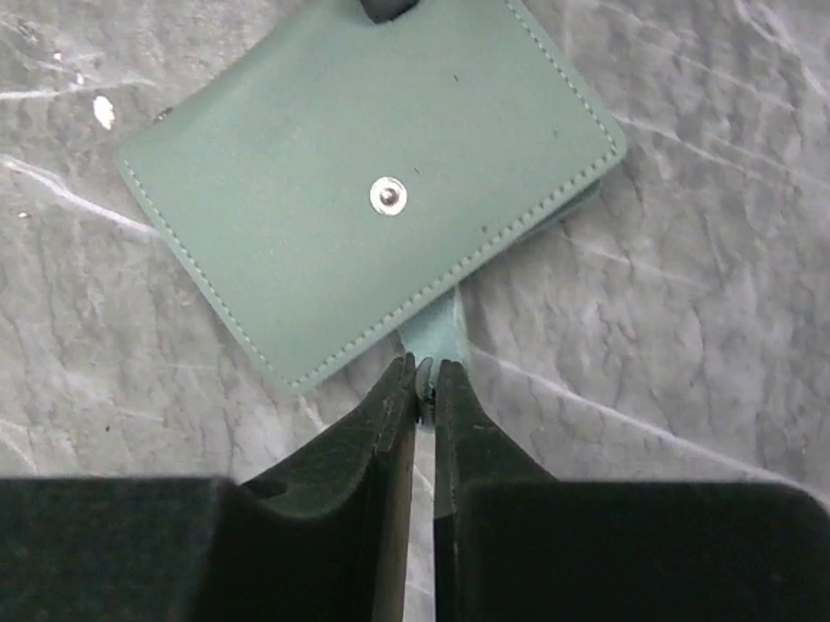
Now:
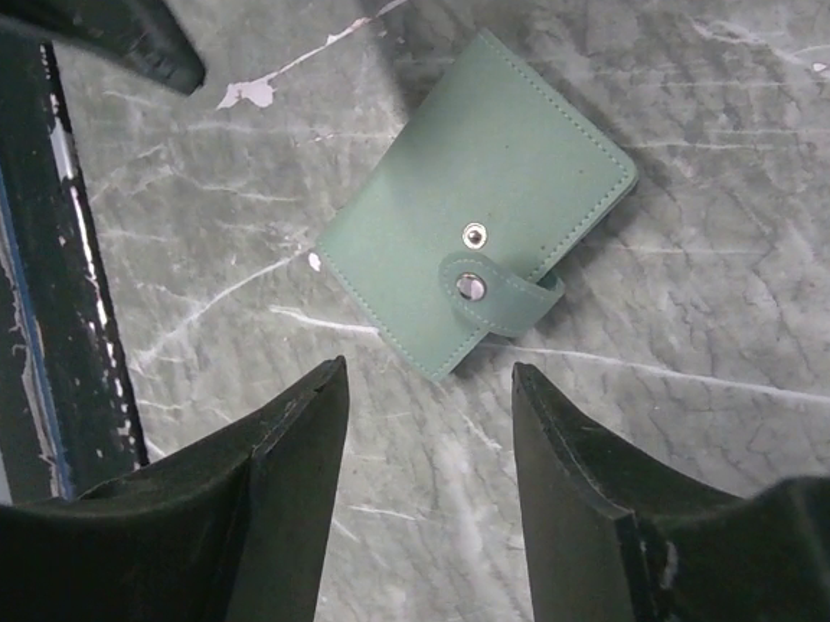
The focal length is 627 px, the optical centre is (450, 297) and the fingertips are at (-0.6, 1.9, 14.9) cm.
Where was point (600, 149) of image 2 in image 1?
[585, 108]
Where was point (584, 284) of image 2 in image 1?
[502, 266]
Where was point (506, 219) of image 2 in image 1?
[439, 180]
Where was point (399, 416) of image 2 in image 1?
[198, 369]
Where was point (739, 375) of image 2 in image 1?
[641, 412]
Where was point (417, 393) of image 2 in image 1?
[232, 345]
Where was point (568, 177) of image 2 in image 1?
[536, 138]
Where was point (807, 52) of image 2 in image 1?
out of view
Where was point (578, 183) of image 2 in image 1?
[548, 149]
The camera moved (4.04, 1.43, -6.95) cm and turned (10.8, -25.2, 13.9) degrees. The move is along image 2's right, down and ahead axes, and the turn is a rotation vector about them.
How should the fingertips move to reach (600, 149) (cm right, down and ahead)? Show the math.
In image 1: (585, 108)
Lens distortion: small
Corrected for the turn = (585, 108) rotated by (-10.8, 25.2, -13.9) degrees = (861, 140)
Shift in x = 861 - 600 = 261 px
Pixels from centre = 861 - 450 = 411 px
Depth = (focal length × move right - pixels from centre × move ahead) / shift = (627 × 4.04 - 411 × (-6.95)) / 261 = (2533.08 - (-2856.45)) / 261 = 5389.53 / 261 = 20.6 cm
Right of the camera = (x - centre x) × depth / focal length = (600 - 450) × 20.6 / 627 = 4.9 cm
Down from the camera = (y - centre y) × depth / focal length = (149 - 297) × 20.6 / 627 = -4.9 cm
From the fingertips = (right, down, depth) - fingertips = (4.9, -4.9, 20.6) - (-0.6, 1.9, 14.9) = (5.5, -6.8, 5.7) cm
Between the fingers? no
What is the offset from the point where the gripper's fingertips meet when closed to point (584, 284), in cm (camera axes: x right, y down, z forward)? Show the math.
In image 1: (502, 266)
Lens distortion: small
Corrected for the turn = (502, 266) rotated by (-10.8, 25.2, -13.9) degrees = (815, 339)
Shift in x = 815 - 584 = 231 px
Pixels from centre = 815 - 450 = 365 px
Depth = (focal length × move right - pixels from centre × move ahead) / shift = (627 × 4.04 - 365 × (-6.95)) / 231 = (2533.08 - (-2536.75)) / 231 = 5069.83 / 231 = 21.9 cm
Right of the camera = (x - centre x) × depth / focal length = (584 - 450) × 21.9 / 627 = 4.7 cm
Down from the camera = (y - centre y) × depth / focal length = (284 - 297) × 21.9 / 627 = -0.5 cm
From the fingertips = (right, down, depth) - fingertips = (4.7, -0.5, 21.9) - (-0.6, 1.9, 14.9) = (5.3, -2.4, 7.0) cm
Between the fingers? no
